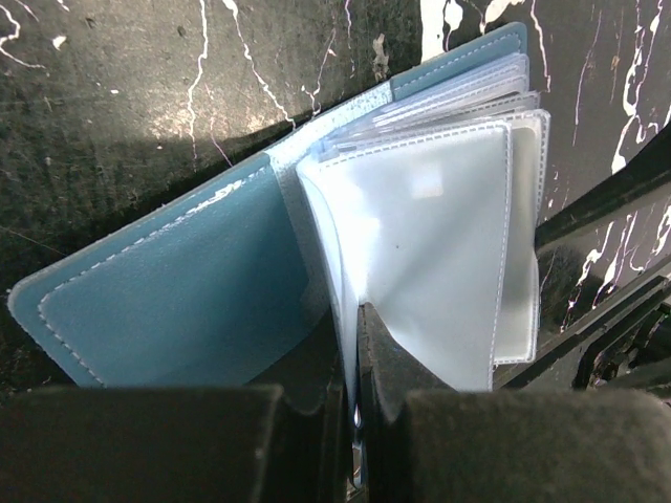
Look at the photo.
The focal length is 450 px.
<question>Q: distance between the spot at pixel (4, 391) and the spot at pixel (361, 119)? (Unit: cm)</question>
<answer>10.6 centimeters</answer>
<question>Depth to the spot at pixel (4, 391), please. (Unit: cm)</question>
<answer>10.1 centimeters</answer>
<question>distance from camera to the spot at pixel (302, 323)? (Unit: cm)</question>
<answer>13.5 centimeters</answer>
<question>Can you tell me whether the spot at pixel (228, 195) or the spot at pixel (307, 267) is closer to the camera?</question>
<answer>the spot at pixel (228, 195)</answer>
